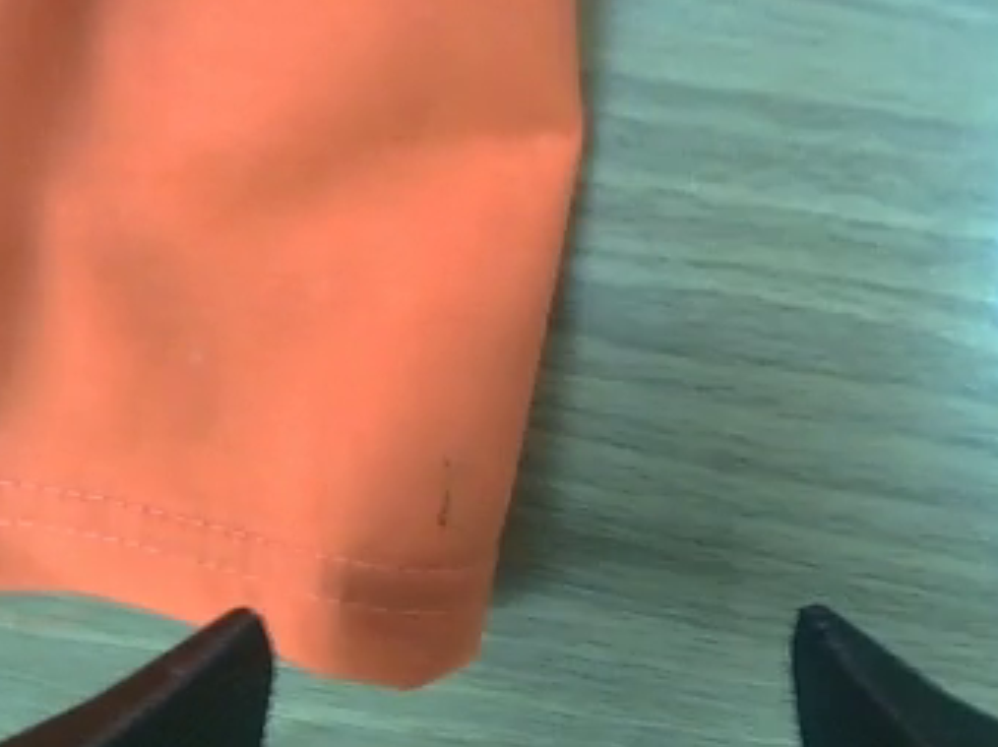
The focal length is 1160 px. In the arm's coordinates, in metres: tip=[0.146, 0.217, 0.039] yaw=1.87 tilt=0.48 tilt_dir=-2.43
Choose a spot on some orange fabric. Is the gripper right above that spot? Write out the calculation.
Orange fabric: pixel (95, 175)
Spot straight below the gripper: (570, 532)
Error right in the image: about -0.063 m
Error up in the image: about 0.053 m
Image right, in the arm's axes = (cos(yaw), sin(yaw)) = (cos(1.87), sin(1.87)) = (-0.295, 0.956)
Image up, in the arm's axes = (-sin(yaw), cos(yaw)) = (-0.956, -0.295)
Move = error right * image right + error up * image up = -0.063 * (-0.295, 0.956) + 0.053 * (-0.956, -0.295) = (-0.032, -0.076) m
Target = tip + move = (0.146, 0.217) + (-0.032, -0.076) = (0.114, 0.141) m
Length of the move = sqrt((-0.032)^2 + (-0.076)^2) = 0.082 m
Lined up (within 0.02 m)? 0.082 >= 0.02, so no
